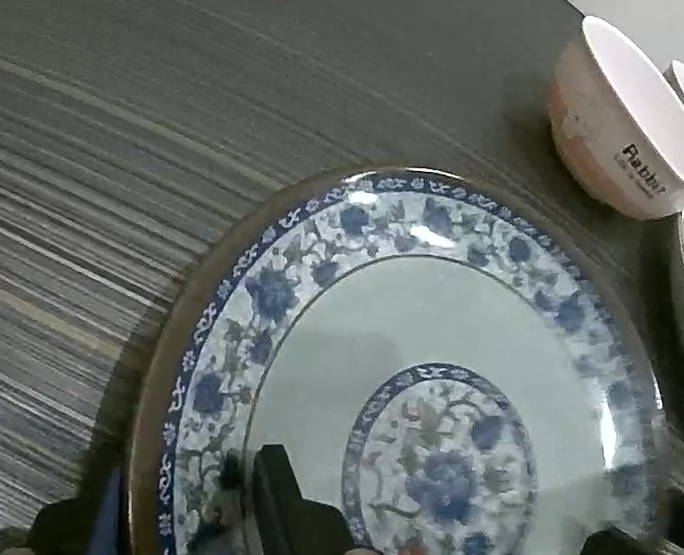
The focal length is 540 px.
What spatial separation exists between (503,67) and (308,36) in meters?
0.129

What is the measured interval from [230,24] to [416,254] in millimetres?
126

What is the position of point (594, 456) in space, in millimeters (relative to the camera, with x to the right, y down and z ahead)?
(92, 58, 170)

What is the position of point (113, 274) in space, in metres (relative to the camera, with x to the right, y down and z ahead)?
(-0.062, -0.001, 0.140)

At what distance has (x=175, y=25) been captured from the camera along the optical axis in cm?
19.4

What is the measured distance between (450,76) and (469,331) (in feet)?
0.486

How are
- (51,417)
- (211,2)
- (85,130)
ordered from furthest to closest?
(211,2) → (85,130) → (51,417)

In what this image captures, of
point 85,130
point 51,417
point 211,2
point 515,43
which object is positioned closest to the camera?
point 51,417

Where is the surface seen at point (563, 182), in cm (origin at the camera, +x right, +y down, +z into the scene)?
(11.7, -4.9, 26.5)

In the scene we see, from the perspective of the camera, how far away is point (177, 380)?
10.4 cm

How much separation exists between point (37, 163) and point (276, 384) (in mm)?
97

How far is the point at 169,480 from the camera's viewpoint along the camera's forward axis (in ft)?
0.318

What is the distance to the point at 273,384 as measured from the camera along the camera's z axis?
4.99 inches

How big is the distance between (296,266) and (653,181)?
0.613ft

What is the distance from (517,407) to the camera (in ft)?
0.550

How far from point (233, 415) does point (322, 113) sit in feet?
0.426

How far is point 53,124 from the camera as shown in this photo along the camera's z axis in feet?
0.496

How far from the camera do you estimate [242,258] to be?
0.403ft

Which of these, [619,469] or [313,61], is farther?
[313,61]

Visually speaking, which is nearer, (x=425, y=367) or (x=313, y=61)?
(x=425, y=367)

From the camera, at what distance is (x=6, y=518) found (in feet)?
0.332

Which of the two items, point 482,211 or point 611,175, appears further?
point 611,175

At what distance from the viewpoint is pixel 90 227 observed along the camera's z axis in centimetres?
14.3
